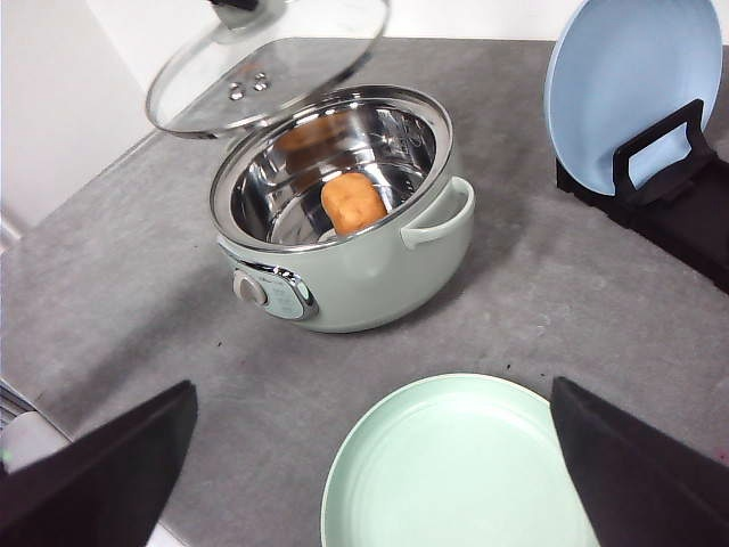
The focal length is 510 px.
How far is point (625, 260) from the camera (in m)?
0.483
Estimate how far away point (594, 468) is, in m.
0.104
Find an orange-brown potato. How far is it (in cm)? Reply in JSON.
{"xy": [350, 204], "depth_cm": 48.7}
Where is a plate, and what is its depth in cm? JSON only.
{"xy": [456, 466], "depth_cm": 39.2}
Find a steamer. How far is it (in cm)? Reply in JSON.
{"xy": [342, 239], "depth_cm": 40.3}
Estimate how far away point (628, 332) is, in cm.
43.6
